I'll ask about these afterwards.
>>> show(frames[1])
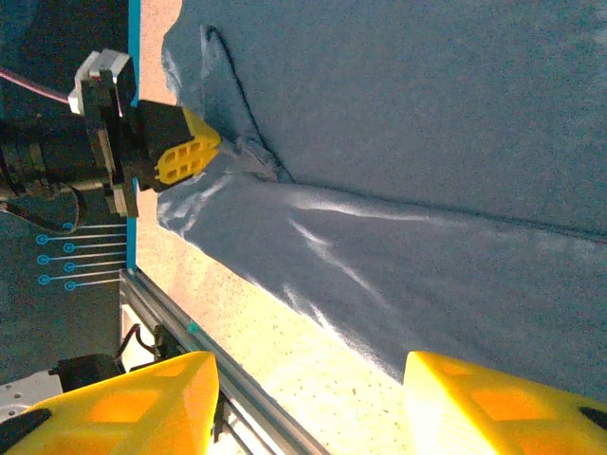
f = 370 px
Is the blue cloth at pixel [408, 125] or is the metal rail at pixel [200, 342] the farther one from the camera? metal rail
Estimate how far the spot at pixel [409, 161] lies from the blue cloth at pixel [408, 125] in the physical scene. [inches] 0.8
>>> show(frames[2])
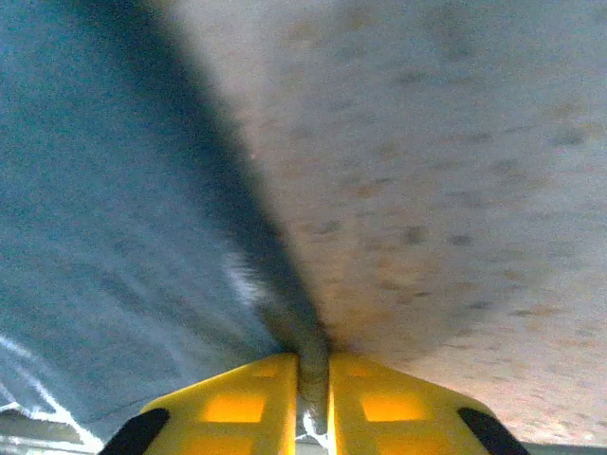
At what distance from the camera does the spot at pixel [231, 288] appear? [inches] 3.1
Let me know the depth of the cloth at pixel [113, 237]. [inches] 3.0
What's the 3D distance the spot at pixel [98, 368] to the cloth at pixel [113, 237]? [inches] 2.6
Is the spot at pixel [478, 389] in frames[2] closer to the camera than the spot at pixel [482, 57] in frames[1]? Yes.
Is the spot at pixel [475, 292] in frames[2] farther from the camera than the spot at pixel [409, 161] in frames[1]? No.
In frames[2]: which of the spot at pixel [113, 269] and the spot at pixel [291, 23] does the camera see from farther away spot at pixel [113, 269]
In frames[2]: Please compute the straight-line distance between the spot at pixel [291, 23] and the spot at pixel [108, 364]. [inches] 4.6
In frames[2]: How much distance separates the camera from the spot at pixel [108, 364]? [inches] 4.6
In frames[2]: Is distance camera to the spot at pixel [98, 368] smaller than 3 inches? No.
